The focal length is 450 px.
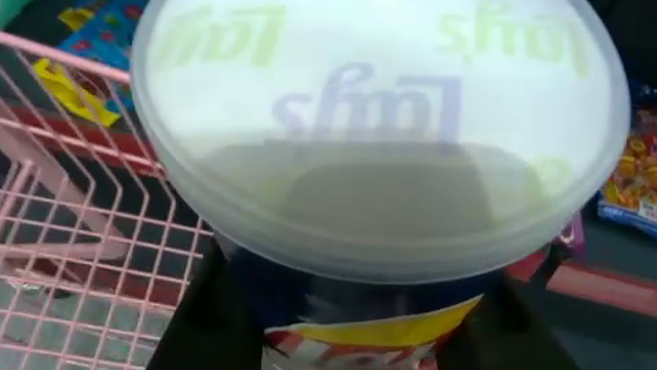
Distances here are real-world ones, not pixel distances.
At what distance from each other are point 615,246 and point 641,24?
0.28 m

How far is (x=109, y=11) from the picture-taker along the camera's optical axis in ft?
1.77

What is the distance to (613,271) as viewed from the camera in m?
0.52

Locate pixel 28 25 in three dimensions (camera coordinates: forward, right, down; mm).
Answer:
(539, -362, -192)

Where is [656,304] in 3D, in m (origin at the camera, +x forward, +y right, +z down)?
(0.533, 0.384, 0.141)

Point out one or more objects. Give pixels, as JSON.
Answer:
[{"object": "white lid", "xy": [377, 109]}]

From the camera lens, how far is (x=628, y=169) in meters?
0.55

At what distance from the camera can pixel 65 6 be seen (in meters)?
0.56

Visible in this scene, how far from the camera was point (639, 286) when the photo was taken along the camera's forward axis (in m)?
0.52

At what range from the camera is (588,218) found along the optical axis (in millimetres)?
536

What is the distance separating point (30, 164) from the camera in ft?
1.36

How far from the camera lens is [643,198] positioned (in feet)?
1.76
